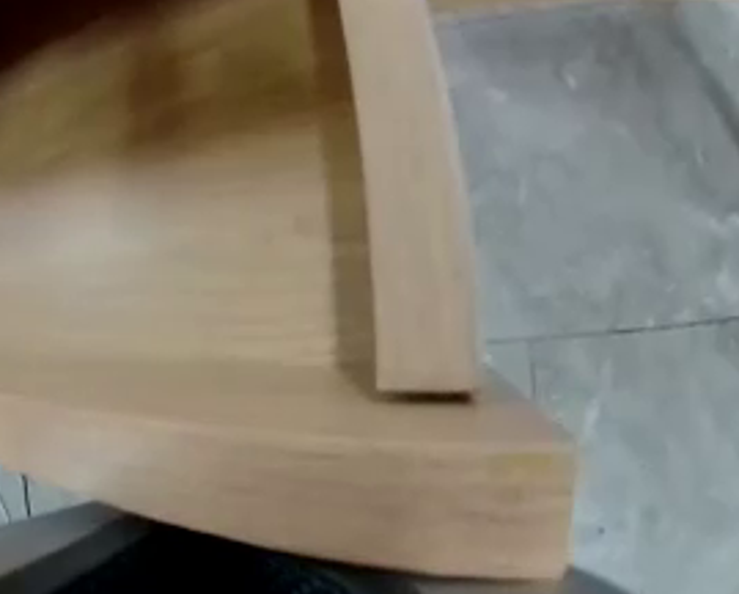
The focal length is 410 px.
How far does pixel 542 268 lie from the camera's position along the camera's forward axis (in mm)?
503

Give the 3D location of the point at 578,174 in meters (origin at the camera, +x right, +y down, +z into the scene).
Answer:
(0.262, -0.142, 0.516)

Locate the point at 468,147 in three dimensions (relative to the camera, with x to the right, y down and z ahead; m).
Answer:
(0.134, -0.189, 0.547)

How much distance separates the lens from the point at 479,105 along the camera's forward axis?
0.555m

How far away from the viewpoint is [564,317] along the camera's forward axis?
0.491 metres

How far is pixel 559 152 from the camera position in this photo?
1.721ft

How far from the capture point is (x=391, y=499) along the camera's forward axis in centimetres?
10.3

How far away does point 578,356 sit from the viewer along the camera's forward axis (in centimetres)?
48.3

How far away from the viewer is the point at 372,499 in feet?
0.331

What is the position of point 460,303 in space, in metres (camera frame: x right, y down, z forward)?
(0.024, 0.002, 0.114)

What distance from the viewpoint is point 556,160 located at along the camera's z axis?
20.60 inches

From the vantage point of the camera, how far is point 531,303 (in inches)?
19.64
